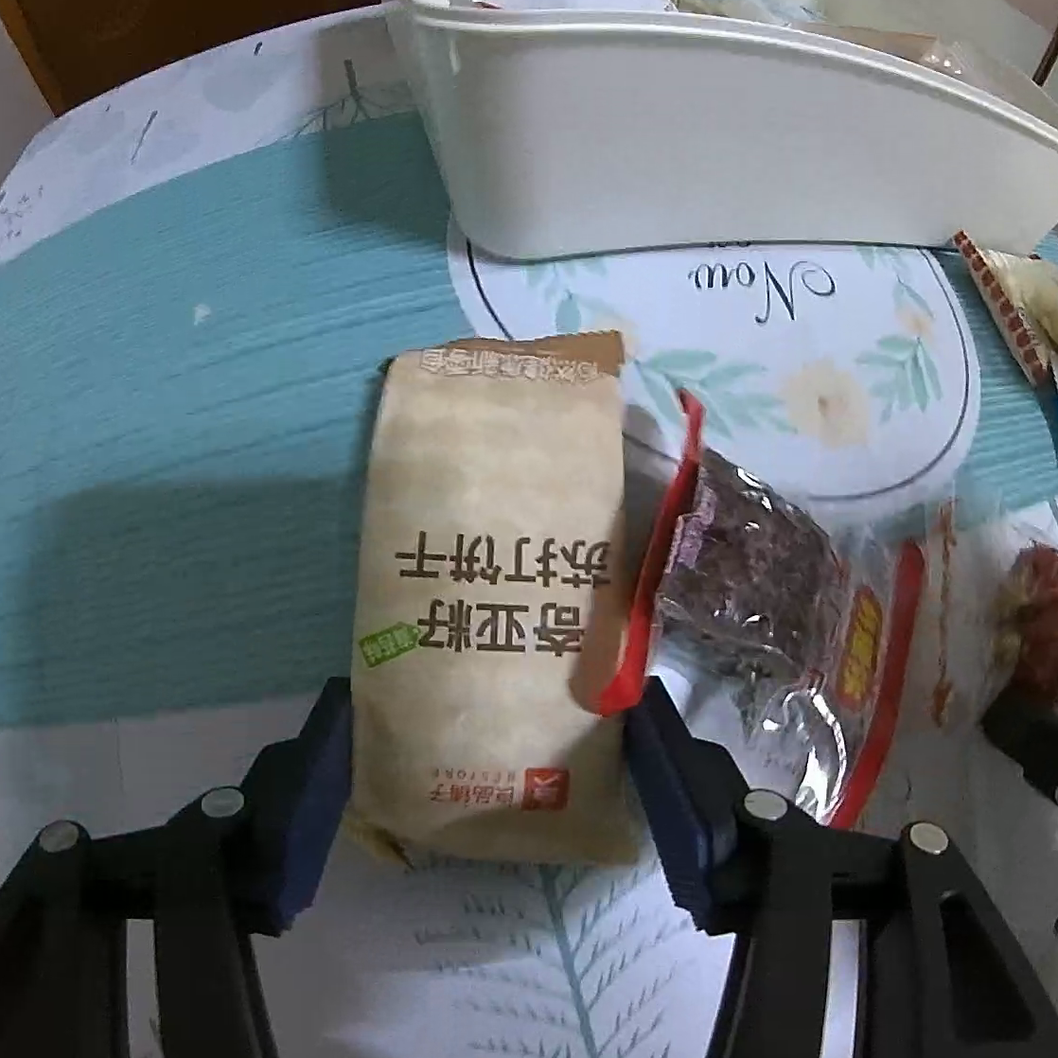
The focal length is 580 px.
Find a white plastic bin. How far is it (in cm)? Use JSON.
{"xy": [679, 142], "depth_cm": 11.8}
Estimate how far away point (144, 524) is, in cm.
14.6
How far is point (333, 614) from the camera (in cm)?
13.6
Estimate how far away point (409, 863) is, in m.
0.116
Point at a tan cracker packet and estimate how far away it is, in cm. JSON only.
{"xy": [490, 587], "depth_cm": 11.8}
